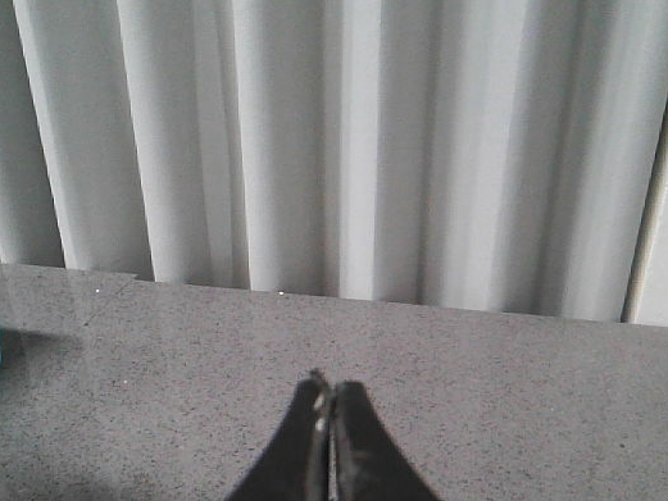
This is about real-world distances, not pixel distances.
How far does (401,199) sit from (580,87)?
207mm

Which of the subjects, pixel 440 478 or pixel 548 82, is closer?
pixel 440 478

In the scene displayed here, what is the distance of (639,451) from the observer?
0.495m

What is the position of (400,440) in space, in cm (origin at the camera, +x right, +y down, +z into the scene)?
(5.4, 15.3, 50.8)

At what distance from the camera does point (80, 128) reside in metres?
0.719

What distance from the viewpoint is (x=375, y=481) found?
0.080 m

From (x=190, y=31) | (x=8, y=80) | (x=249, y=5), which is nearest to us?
(x=249, y=5)

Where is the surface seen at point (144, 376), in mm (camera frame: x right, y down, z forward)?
(-178, 118, 589)

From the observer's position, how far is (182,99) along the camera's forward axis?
0.684m

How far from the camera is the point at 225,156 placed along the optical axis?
2.347 feet

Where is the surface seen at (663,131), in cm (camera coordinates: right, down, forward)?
(31.4, -11.4, 60.7)

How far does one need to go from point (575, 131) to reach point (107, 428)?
0.523 meters

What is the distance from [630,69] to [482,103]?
0.133 metres

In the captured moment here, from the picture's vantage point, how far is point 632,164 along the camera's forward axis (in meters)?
0.612

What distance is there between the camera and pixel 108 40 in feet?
2.260

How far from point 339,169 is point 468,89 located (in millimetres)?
160

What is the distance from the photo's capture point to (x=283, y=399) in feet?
1.826

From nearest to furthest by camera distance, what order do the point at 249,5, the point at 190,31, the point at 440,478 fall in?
the point at 440,478, the point at 249,5, the point at 190,31

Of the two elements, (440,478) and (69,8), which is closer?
(440,478)

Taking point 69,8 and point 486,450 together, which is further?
point 69,8

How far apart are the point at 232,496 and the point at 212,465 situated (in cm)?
43.7

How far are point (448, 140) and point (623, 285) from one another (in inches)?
9.50

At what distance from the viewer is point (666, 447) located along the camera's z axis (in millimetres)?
500
